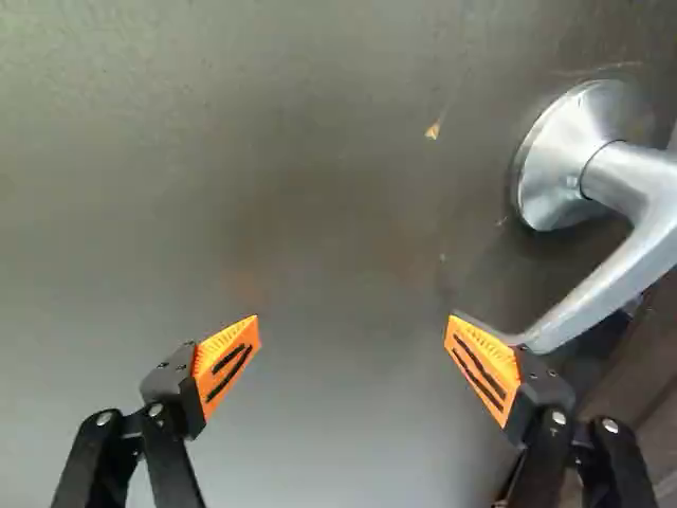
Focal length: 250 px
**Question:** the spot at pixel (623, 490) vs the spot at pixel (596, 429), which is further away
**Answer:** the spot at pixel (596, 429)

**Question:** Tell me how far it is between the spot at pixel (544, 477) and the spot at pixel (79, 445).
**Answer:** 0.164 metres

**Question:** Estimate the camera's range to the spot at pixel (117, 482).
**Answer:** 0.094 metres

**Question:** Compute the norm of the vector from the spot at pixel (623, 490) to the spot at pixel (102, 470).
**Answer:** 0.173 metres

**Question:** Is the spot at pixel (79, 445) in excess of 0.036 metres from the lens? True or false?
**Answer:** true

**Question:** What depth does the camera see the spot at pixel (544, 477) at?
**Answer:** 0.080 metres

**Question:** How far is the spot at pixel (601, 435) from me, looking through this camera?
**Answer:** 0.093 metres

